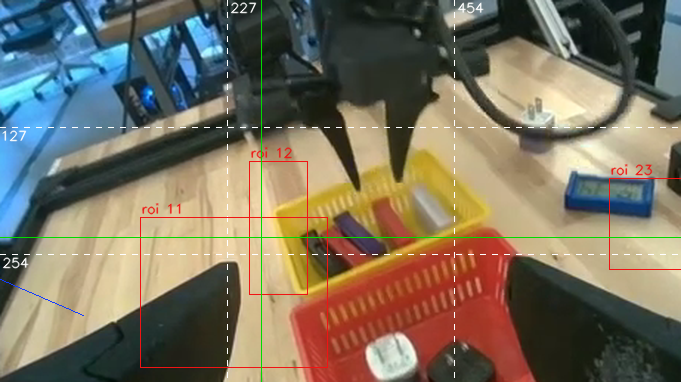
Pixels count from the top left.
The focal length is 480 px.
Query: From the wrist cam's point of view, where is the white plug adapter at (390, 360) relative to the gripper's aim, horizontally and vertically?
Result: Right: 0.9 inches; down: 5.6 inches
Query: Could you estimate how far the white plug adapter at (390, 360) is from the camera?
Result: 11.6 inches
